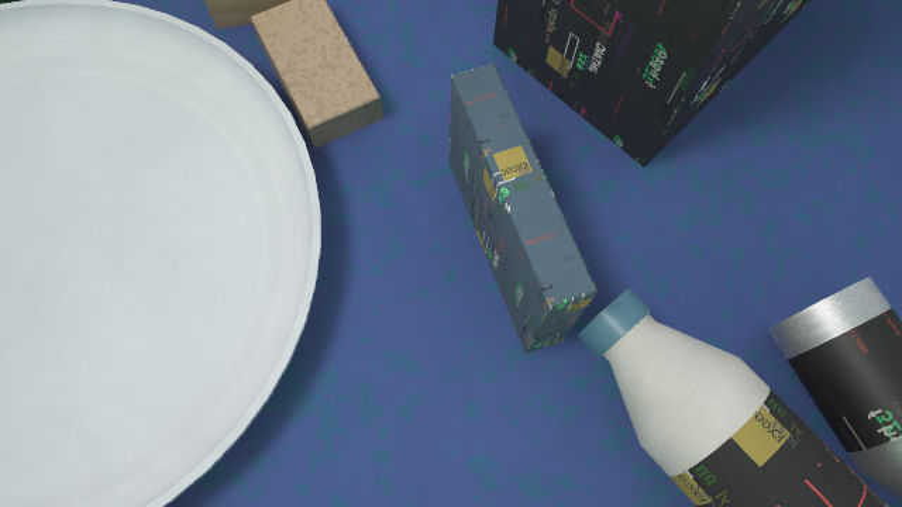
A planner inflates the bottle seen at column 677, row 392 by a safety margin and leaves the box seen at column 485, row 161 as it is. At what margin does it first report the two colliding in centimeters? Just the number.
0.4
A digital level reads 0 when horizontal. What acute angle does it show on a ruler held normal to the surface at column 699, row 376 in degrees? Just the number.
67
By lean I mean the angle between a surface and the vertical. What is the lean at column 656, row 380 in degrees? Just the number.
52
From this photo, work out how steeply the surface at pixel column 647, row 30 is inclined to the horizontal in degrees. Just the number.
90
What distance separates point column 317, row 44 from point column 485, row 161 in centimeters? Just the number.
13.3
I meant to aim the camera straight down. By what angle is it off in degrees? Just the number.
20
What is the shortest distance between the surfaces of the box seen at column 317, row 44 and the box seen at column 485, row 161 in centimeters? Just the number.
4.2
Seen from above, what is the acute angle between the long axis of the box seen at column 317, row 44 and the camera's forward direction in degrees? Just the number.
30
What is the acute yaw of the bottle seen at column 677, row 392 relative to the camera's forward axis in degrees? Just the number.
43
